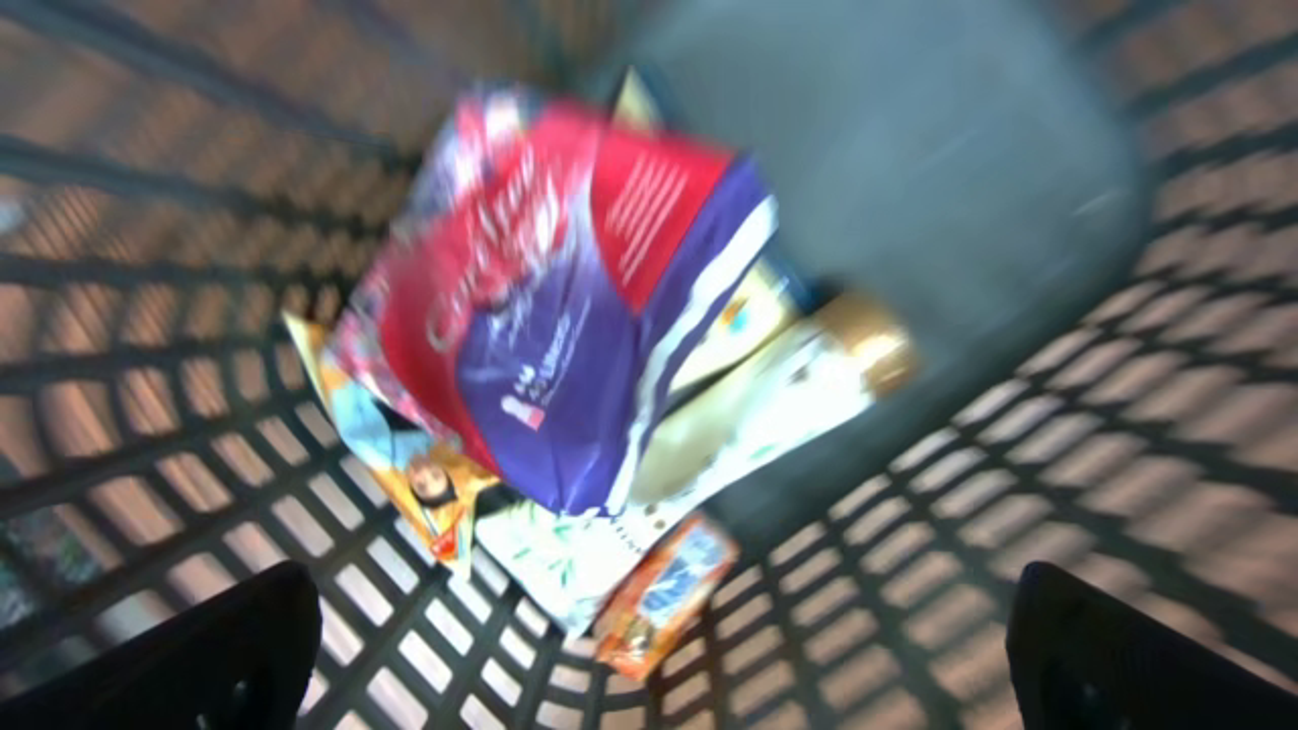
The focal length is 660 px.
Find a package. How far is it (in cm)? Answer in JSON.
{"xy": [674, 580], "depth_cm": 28.9}
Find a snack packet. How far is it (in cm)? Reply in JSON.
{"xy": [430, 479], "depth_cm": 26.6}
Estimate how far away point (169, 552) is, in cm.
20.3
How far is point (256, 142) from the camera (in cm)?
19.2
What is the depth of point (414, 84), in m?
0.222
